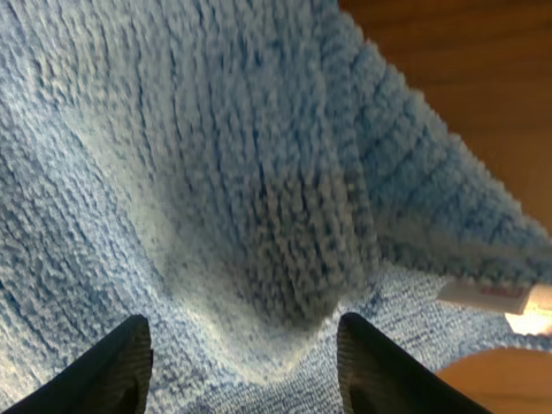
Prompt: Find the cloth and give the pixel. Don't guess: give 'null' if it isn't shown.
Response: 163,162

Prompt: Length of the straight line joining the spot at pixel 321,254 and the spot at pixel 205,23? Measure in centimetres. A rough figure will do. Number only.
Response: 7

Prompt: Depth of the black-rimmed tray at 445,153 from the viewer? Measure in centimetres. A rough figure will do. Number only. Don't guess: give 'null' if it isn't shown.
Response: null

